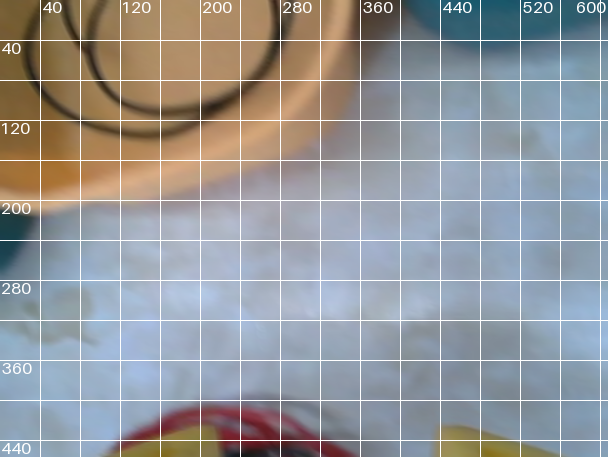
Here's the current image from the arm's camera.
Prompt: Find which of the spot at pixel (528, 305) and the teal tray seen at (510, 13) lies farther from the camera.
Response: the spot at pixel (528, 305)

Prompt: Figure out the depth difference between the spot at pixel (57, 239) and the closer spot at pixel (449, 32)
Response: 6.9 centimeters

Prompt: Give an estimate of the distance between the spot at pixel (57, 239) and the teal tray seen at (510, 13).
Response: 21.9 centimeters

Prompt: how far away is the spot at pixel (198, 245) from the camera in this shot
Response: 25.1 centimeters

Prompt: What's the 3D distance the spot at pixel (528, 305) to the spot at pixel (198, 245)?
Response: 14.0 centimeters

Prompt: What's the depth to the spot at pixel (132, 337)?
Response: 25.6 centimeters

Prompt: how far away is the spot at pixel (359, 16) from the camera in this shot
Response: 23.9 centimeters

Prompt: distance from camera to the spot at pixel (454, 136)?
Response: 22.3 centimeters

